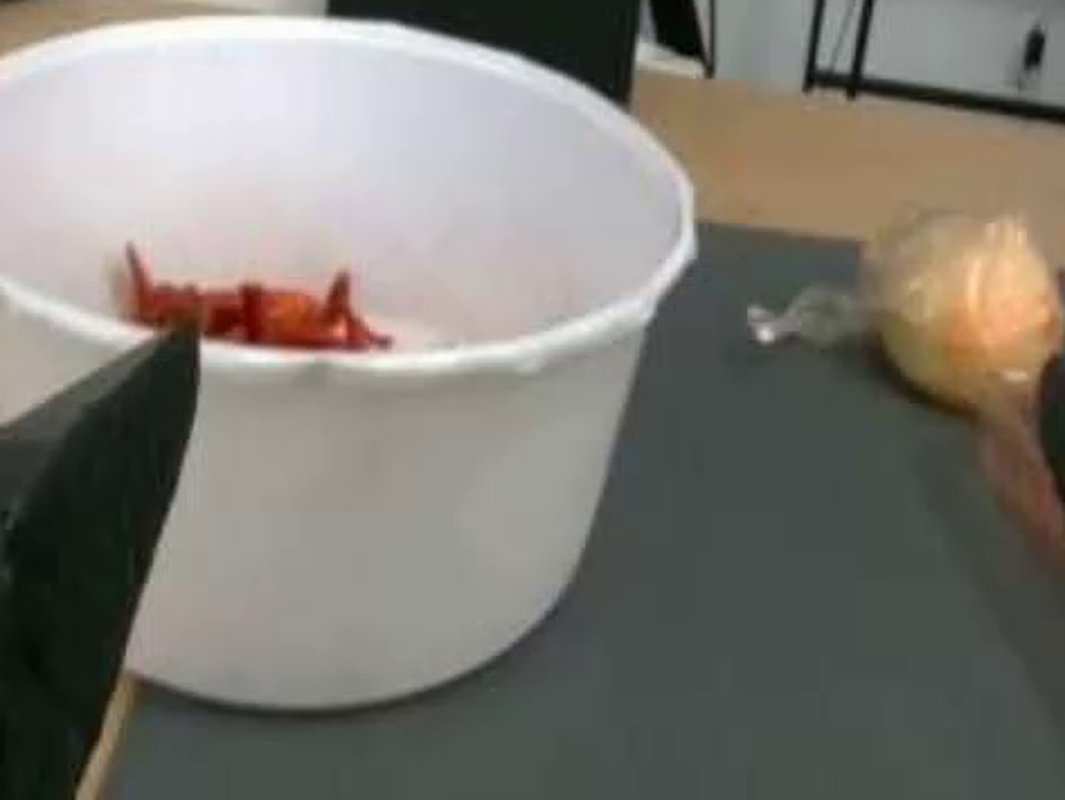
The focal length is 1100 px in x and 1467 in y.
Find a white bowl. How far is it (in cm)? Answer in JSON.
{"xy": [377, 523], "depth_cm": 27.4}
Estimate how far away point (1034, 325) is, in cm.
45.6
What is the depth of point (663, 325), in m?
0.501
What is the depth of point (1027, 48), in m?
3.203
